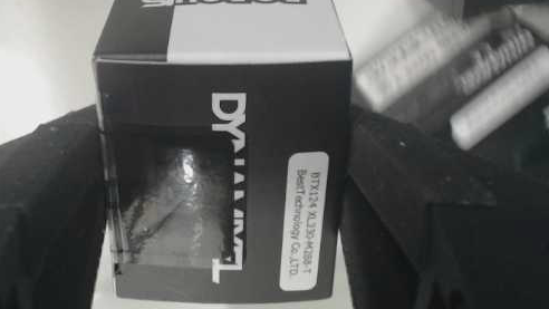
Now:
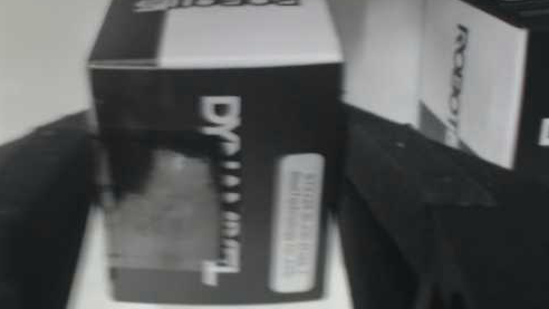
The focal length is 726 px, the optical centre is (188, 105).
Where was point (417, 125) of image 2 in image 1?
out of view
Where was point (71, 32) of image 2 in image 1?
out of view
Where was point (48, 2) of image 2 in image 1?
out of view
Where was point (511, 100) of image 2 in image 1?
out of view
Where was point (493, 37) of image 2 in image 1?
out of view
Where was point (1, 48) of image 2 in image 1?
out of view
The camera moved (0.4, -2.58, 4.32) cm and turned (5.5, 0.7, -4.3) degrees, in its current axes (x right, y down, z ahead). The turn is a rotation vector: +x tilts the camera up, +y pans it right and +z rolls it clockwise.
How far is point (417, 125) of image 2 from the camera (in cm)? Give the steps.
Same point in image 1: out of view, so can't triangulate
Depth by eye ≈ 21.2 cm
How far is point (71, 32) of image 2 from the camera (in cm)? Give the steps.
Same point in image 1: out of view, so can't triangulate
Depth by eye ≈ 19.7 cm
